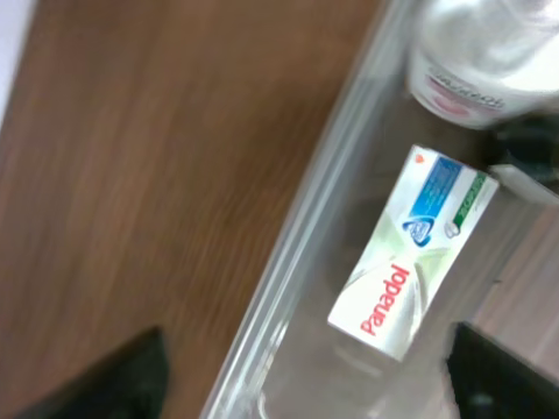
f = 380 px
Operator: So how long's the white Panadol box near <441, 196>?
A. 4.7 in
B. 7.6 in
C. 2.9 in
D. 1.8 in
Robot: A
